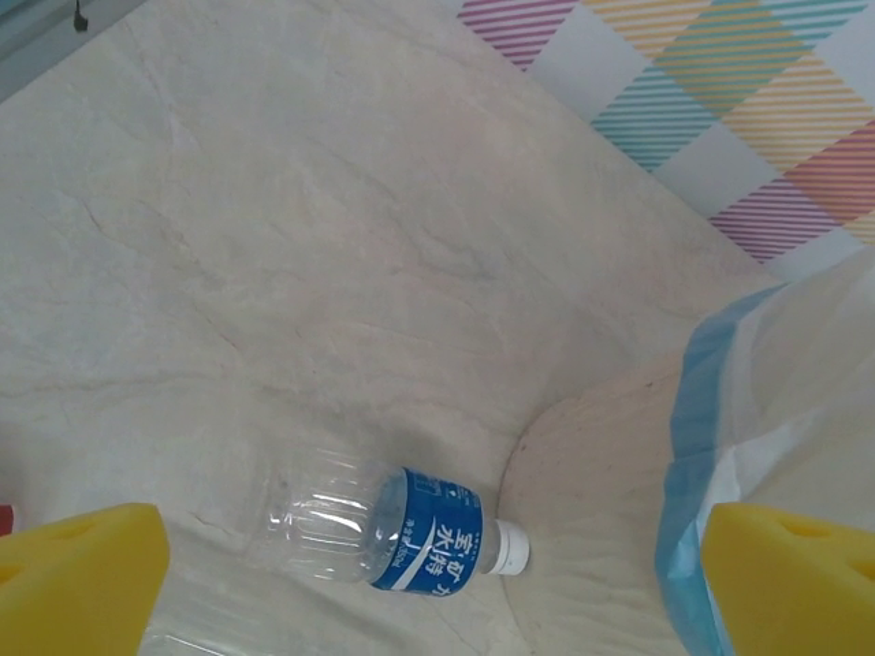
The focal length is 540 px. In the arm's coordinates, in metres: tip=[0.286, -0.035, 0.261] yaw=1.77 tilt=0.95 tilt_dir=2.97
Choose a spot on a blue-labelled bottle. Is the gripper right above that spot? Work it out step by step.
Blue-labelled bottle: at (345, 518)
Spot straight below the gripper: (233, 551)
Gap right in the image ≈ 0.063 m
Gap up in the image ≈ 0.019 m
Image right, in the arm's axes = (cos(yaw), sin(yaw)) = (cos(1.77), sin(1.77)) = (-0.198, 0.980)
Image up, in the arm's axes = (-sin(yaw), cos(yaw)) = (-0.980, -0.198)
Move = gap right × image right + gap up × image up = 0.063 × (-0.198, 0.980) + 0.019 × (-0.980, -0.198) = (-0.031, 0.058) m
Goal = tip + move = (0.286, -0.035) + (-0.031, 0.058) = (0.255, 0.023) m
Length of the move = √((-0.031)² + 0.058²) = 0.066 m
Lined up (within 0.02 m)? 0.066 ≥ 0.02, so no
